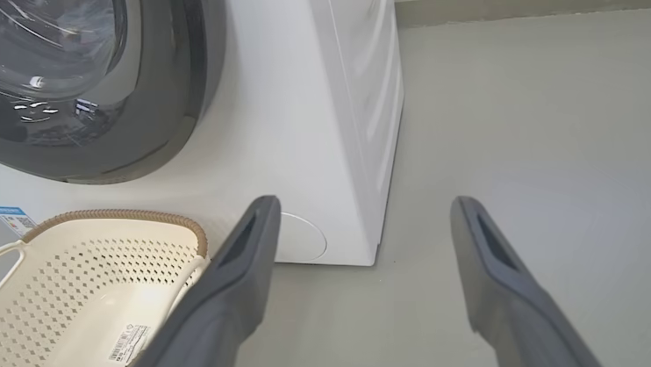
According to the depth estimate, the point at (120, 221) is 57.8 centimeters from the camera.
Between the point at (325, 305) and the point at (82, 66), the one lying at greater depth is the point at (325, 305).
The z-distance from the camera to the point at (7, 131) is 46.7 centimeters.
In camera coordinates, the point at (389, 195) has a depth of 65.0 centimeters.
